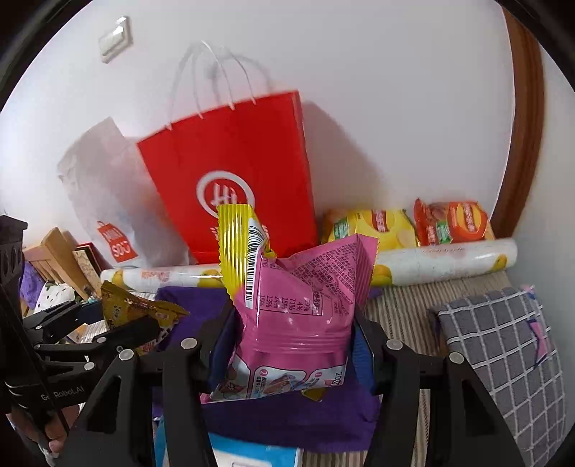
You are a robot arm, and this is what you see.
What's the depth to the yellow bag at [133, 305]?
12 centimetres.
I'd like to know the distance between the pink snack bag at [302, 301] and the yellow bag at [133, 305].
12 centimetres.
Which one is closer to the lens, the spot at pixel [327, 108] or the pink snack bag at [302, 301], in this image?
The pink snack bag at [302, 301].
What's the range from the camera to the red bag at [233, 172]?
26 centimetres.
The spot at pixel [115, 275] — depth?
36 centimetres.
